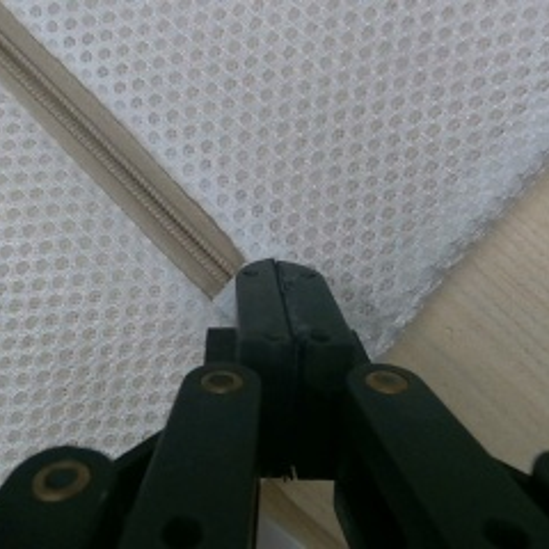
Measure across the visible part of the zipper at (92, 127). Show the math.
Physical span ≈ 1.5 cm
Opposite edges: (67, 152), (110, 112)
Span in pixels = √((110 − 67)² + (152 − 112)²) = 59 px
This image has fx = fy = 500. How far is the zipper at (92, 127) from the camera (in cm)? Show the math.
Depth = focal length × physical span / span in pixels = 500 × 1.5 / 59 = 12.7 cm
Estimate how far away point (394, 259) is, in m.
0.11
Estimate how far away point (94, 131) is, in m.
0.12
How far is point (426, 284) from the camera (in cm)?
10.9
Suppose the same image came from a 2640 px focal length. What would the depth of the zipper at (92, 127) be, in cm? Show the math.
Depth = focal length × physical span / span in pixels = 2640 × 1.5 / 59 = 67.1 cm
